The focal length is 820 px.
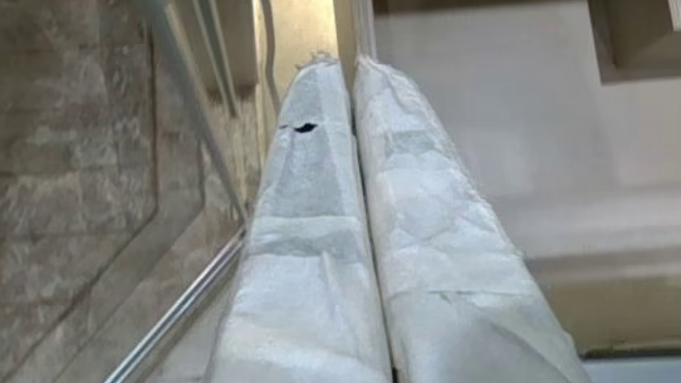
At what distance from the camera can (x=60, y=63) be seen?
3.150 feet

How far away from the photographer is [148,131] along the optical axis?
3.147 feet

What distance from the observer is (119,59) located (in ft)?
3.173

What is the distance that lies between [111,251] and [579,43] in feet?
1.817

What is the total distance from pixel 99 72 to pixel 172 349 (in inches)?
13.40

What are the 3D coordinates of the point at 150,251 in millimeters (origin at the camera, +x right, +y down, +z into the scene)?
(-222, 68, 935)

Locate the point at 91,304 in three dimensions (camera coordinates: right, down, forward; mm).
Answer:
(-286, 128, 920)

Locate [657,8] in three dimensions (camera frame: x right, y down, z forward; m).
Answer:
(0.257, -0.151, 0.681)

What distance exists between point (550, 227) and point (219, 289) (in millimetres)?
380

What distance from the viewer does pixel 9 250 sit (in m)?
0.918

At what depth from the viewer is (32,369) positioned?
2.955ft

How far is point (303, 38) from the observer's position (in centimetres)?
100.3

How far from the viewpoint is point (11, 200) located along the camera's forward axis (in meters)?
0.928

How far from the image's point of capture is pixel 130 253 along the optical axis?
3.064ft

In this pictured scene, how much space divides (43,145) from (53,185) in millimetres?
51

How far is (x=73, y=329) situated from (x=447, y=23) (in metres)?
0.530

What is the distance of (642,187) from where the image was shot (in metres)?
0.771
